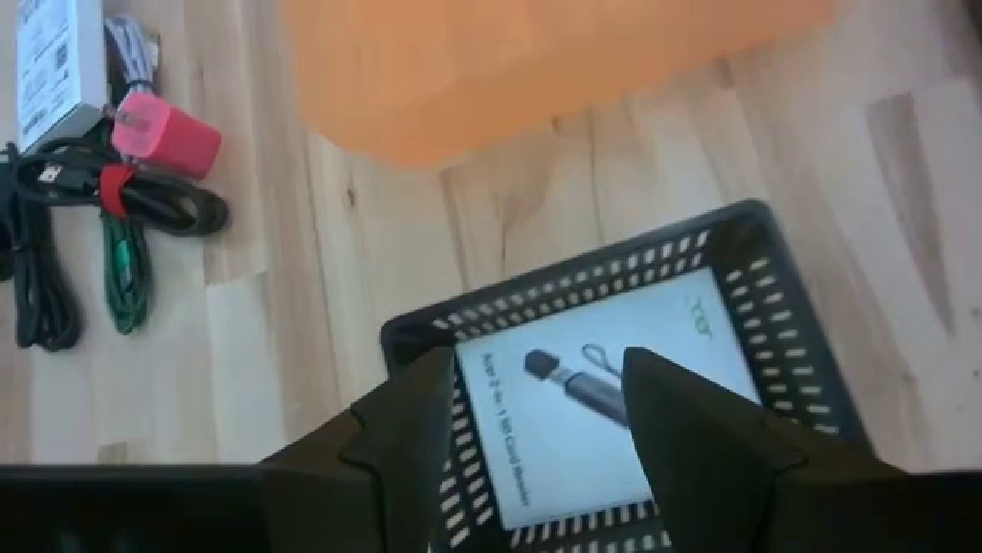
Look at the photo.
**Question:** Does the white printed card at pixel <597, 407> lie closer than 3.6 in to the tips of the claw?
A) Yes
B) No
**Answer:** B

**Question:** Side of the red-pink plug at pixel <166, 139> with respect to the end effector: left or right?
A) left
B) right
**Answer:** A

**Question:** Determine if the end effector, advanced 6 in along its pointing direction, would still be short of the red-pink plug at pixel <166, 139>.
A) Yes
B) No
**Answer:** A

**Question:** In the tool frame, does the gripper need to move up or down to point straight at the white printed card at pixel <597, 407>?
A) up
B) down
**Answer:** B

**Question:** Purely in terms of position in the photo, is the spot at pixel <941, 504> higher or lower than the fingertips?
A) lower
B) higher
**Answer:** A

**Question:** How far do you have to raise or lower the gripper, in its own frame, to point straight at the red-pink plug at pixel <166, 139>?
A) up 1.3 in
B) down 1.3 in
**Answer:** A

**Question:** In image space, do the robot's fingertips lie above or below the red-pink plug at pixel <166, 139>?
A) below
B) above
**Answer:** A

